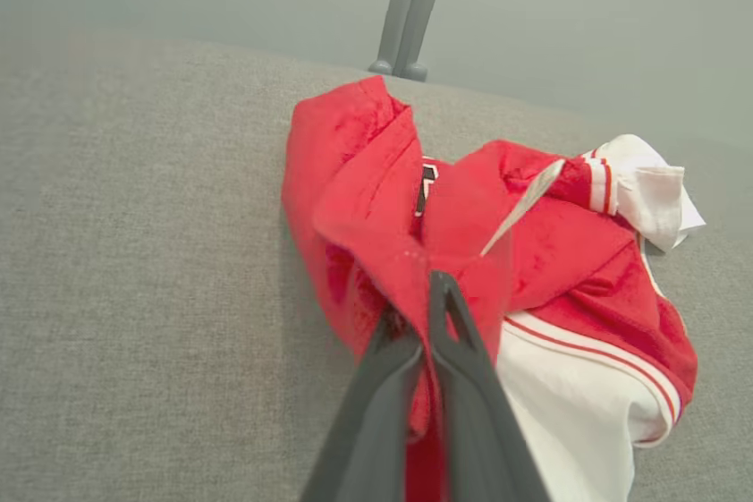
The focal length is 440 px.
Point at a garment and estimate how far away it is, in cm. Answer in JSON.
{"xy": [556, 256], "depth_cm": 26.0}
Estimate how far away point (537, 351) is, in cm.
22.2
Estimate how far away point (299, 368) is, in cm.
20.0
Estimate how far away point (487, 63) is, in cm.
76.1
